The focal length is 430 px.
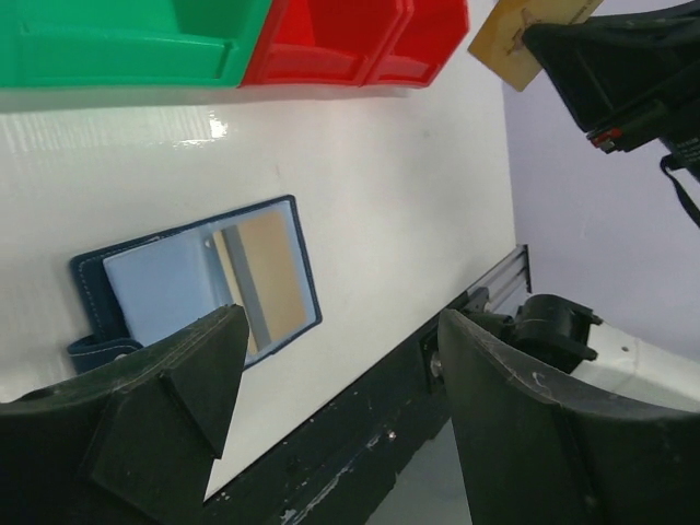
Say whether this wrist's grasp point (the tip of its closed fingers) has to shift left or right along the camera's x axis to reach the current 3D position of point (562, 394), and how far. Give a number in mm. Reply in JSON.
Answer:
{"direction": "right", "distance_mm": 41}

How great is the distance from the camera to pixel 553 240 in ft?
2.44

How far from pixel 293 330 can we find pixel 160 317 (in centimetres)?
10.4

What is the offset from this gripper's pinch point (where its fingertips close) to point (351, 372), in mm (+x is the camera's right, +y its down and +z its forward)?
(2, 78, 233)

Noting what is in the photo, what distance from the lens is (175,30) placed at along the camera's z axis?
0.24m

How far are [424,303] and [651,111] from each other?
0.939 feet

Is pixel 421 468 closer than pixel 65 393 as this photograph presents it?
No

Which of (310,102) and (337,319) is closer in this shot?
(310,102)

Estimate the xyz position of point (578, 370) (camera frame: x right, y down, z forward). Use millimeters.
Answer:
(232, 108, 442)

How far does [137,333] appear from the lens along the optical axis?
0.721 ft

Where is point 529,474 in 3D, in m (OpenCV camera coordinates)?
(0.029, 0.034, 0.070)

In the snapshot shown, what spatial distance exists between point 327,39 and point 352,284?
201 mm

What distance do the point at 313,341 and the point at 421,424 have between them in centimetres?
21.2

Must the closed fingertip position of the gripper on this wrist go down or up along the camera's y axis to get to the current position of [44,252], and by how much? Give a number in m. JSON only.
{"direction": "up", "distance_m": 0.023}

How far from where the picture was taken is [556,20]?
0.911ft

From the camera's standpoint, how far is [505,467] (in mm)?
81

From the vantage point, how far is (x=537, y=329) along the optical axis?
45.4 centimetres

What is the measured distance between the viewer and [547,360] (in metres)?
0.46

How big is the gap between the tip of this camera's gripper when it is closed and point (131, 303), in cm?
13.0

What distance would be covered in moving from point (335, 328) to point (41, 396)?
11.66 inches

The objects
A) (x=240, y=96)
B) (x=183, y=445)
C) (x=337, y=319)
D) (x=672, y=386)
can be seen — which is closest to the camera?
(x=183, y=445)

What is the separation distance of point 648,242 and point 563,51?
514mm

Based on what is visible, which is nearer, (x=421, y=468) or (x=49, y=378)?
(x=49, y=378)

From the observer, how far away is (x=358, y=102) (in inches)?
15.17

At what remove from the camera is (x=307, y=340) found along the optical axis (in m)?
0.34

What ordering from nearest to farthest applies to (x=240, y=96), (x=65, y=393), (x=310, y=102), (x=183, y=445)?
(x=65, y=393), (x=183, y=445), (x=240, y=96), (x=310, y=102)

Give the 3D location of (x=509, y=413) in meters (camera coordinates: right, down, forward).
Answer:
(0.029, 0.027, 0.079)
